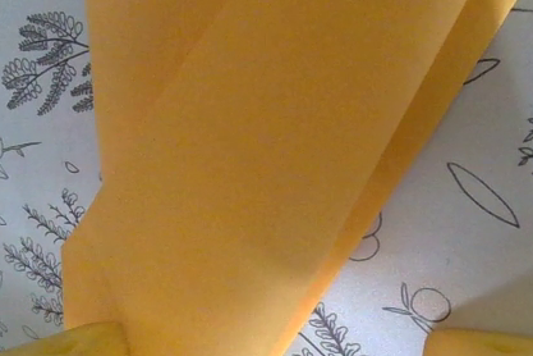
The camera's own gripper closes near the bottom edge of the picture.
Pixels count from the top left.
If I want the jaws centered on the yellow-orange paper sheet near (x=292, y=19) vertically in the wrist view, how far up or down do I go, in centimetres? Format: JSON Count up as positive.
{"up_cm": 5.9}
